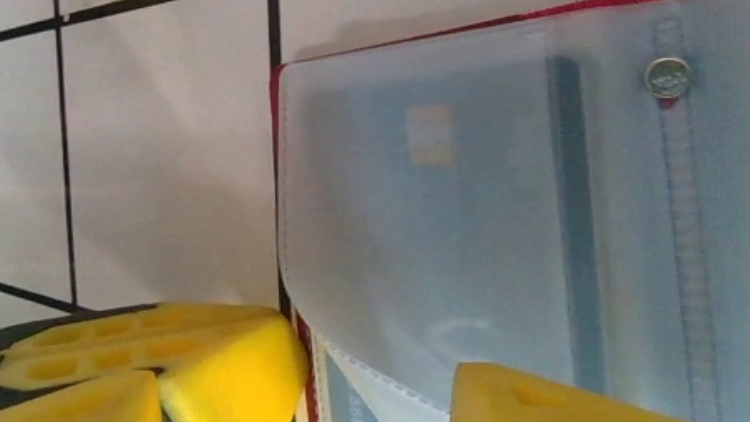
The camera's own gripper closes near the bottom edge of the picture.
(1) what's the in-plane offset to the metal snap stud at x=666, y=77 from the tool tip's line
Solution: 55 millimetres right; 40 millimetres up
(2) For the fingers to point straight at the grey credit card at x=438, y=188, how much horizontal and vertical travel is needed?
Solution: 25 millimetres right; 16 millimetres up
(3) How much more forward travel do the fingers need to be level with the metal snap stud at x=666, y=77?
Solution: 26 millimetres
